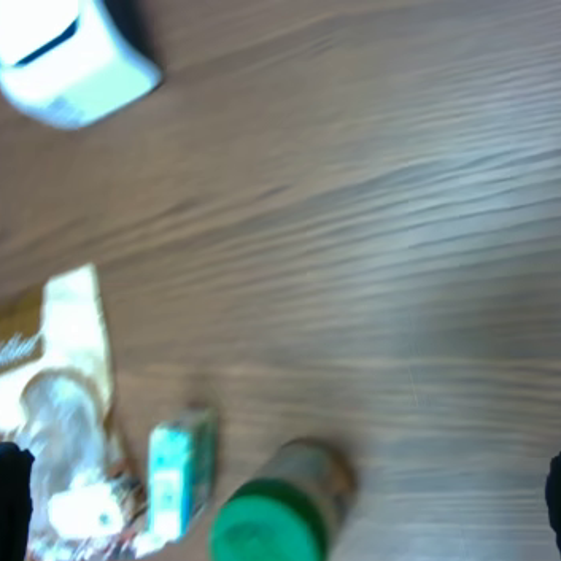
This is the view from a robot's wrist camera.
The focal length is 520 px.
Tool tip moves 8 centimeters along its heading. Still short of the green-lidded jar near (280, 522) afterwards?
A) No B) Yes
B
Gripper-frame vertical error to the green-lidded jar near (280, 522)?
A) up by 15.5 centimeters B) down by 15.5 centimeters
B
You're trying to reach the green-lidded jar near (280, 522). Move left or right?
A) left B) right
A
